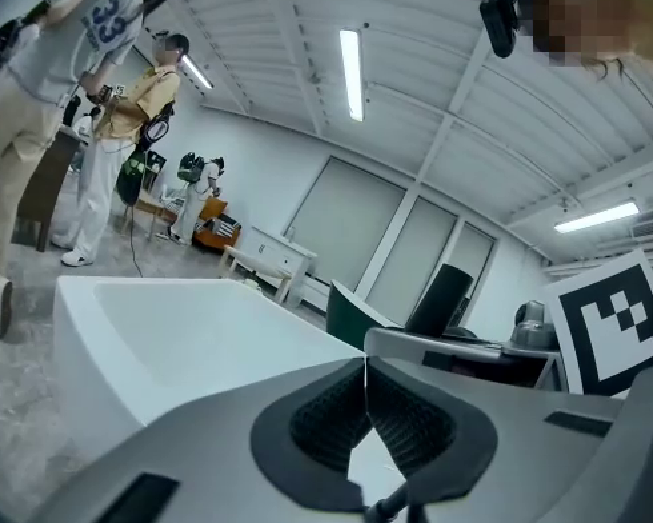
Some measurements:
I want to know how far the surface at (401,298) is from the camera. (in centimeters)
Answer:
I'd estimate 309.2 centimeters.
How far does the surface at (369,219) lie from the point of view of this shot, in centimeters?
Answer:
I'd estimate 331.6 centimeters.
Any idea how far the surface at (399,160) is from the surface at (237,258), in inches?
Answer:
Approximately 121.0 inches.
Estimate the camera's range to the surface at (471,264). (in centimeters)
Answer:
The camera is 291.3 centimeters from the surface at (471,264).
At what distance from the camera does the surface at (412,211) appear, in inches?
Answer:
124.0 inches.
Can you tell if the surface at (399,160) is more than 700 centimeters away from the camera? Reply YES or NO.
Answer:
NO
